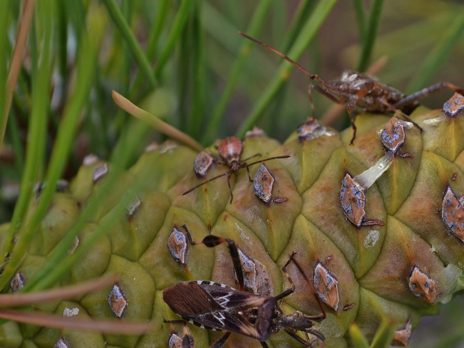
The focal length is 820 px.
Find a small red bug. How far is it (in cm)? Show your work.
Location: (227, 160)
Opposite edges: (182, 194), (289, 156)
Span in pixels = √((289 - 182)² + (194 - 156)²) = 114 px
True span ≈ 1.4 cm
Depth = focal length × true span / span in pixels = 820 × 1.4 / 114 = 10.1 cm
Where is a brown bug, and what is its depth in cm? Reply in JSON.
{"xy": [363, 90], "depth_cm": 10.3}
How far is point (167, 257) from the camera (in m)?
0.09
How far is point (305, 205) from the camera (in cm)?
9.1
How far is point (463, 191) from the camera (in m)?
0.09
